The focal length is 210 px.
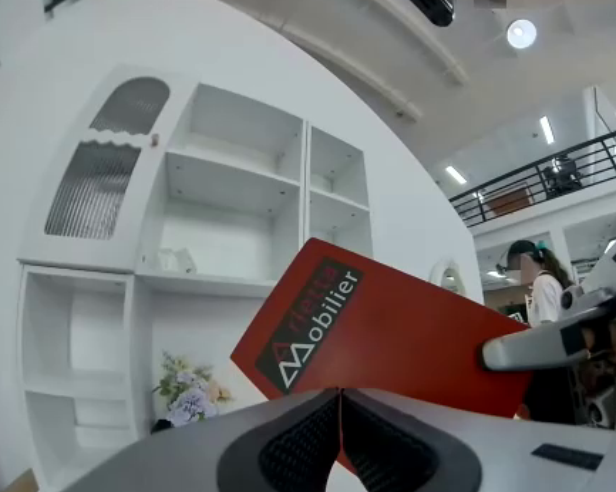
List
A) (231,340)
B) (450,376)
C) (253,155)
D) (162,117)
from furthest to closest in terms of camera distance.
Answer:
(253,155) > (231,340) > (162,117) > (450,376)

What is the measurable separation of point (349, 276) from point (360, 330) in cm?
5.6

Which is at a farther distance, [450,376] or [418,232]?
[418,232]

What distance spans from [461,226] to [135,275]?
2.54 m

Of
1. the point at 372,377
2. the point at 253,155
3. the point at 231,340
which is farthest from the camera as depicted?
the point at 253,155

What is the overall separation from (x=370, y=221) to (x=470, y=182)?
4.53 meters

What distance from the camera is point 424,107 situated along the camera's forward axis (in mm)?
2983

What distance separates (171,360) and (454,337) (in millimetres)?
681

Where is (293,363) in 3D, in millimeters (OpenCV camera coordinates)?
(-16, 109, 182)

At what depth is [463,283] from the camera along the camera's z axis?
4.676 feet

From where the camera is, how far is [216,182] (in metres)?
0.63

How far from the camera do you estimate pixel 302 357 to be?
0.18 meters

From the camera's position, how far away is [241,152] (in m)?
0.85

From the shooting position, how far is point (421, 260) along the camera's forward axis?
1321mm

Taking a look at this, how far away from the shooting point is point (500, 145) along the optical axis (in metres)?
2.92

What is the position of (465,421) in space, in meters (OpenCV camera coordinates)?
(0.054, 0.060, 0.047)

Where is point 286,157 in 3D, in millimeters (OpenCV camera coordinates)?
(-86, -346, 833)

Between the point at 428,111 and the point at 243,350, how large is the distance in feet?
13.68

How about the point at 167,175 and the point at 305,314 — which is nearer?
the point at 305,314

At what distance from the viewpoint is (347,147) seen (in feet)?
2.82

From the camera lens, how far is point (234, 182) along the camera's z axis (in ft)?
2.10

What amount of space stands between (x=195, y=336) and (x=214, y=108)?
75.8 cm

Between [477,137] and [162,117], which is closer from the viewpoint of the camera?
[162,117]
